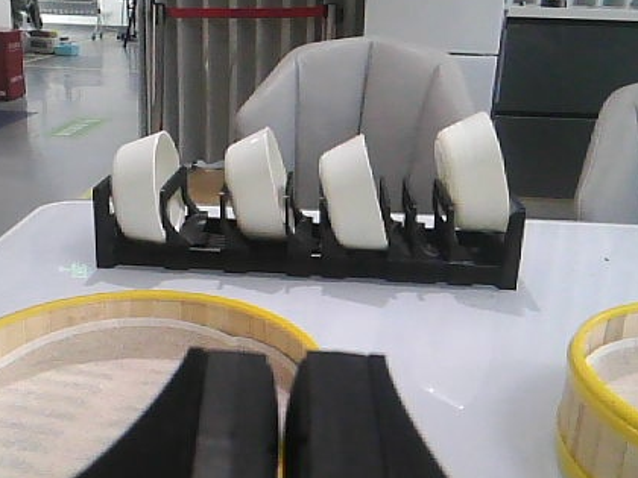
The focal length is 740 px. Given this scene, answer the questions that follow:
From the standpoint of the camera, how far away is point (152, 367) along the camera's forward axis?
486 mm

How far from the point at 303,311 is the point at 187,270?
139mm

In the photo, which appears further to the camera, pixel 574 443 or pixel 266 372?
pixel 574 443

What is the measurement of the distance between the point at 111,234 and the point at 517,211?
383mm

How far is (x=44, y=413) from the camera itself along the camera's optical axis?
42.8cm

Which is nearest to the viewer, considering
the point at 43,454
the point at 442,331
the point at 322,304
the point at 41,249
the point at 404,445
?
the point at 404,445

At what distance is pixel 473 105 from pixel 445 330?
0.912 metres

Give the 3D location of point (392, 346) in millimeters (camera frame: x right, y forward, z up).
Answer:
(58, 590, -85)

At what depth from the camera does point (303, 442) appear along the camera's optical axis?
9.1 cm

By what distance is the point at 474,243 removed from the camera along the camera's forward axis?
734mm

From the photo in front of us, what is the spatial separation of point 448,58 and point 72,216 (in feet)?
2.982

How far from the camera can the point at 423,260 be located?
71.4 centimetres

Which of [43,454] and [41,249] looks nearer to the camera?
[43,454]

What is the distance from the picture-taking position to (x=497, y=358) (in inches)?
22.81

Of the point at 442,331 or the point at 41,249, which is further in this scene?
the point at 41,249

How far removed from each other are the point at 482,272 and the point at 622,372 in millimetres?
220

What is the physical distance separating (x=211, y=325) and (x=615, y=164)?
71.4 centimetres

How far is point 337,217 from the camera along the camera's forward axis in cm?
70.5

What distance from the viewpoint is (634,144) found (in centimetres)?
104.8

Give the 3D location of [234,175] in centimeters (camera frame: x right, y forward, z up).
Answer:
(-8.2, 71.5, 6.2)

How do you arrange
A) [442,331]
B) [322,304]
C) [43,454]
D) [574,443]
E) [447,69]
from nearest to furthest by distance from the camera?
[43,454] < [574,443] < [442,331] < [322,304] < [447,69]

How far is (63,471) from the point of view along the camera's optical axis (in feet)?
1.241

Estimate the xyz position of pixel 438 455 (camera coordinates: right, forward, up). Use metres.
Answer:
(0.072, 0.456, -0.131)
